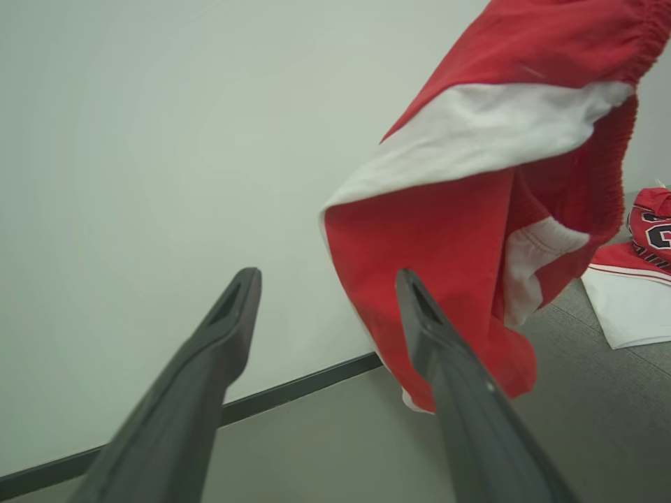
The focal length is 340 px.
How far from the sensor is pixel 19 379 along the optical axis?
0.443 m

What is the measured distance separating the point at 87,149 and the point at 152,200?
0.090m

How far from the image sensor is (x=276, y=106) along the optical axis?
0.464 m

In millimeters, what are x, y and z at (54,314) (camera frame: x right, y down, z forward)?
(-382, 86, 436)

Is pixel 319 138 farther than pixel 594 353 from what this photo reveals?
Yes

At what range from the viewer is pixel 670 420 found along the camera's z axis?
1.067ft

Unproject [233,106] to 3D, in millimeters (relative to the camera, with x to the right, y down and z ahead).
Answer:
(-131, -188, 440)

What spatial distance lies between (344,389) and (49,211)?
0.593 meters

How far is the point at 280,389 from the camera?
0.676m

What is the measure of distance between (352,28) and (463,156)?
1.456 feet

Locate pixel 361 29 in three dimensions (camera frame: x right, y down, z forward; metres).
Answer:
(0.037, -0.306, 0.473)

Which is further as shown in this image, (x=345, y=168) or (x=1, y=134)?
(x=345, y=168)

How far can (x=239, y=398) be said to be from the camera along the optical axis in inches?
25.22

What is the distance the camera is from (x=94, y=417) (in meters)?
0.518

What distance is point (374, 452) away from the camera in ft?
1.927

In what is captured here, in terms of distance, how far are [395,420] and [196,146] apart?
23.32 inches

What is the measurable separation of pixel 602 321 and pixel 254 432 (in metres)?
0.575

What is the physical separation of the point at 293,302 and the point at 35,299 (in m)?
0.374

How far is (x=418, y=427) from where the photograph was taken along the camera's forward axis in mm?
633

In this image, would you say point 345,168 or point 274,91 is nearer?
point 274,91

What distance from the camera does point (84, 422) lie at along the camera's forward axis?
514mm
